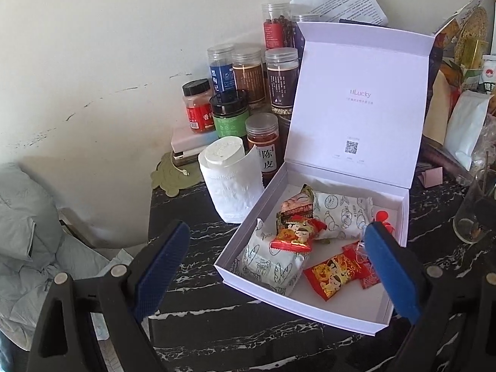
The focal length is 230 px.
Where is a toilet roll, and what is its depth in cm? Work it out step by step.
Location: (230, 181)
Edge pixels: (208, 189), (261, 168)
Span in the image = √((261 − 208)² + (189 − 168)²) = 57 px
Real span ≈ 8.6 cm
Depth = focal length × real span / span in the image = 230 × 8.6 / 57 = 34.7 cm
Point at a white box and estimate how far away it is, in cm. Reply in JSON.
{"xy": [304, 295], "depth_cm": 27.2}
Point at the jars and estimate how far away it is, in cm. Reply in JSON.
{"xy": [251, 89], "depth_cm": 43.9}
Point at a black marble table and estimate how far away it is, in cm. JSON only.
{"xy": [194, 341], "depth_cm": 22.2}
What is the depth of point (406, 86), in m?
0.324
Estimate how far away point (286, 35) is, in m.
0.427
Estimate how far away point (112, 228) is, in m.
0.632
